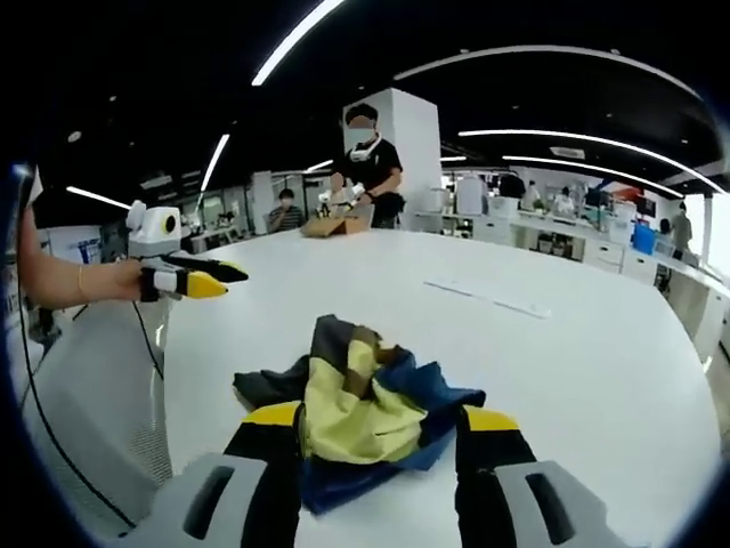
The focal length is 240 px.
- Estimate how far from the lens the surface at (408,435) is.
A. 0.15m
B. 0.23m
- A.
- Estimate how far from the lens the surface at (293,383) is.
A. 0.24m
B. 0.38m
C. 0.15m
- A.
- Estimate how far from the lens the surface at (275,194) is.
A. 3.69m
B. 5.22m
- B.
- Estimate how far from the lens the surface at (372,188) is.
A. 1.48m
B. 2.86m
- A.
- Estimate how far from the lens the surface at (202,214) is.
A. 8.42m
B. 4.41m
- B.
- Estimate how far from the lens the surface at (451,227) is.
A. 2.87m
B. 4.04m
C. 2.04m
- A.
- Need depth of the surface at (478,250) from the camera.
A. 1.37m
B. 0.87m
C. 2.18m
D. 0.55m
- B.
